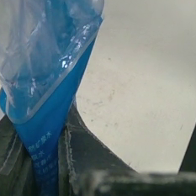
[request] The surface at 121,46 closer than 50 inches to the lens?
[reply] yes
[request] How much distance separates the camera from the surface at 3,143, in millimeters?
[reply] 92 millimeters
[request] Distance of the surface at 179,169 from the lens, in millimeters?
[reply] 473 millimeters
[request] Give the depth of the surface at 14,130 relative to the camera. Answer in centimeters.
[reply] 10.0 centimeters
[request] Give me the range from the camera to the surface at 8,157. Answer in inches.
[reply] 3.3 inches
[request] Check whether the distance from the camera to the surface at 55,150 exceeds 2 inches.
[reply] yes
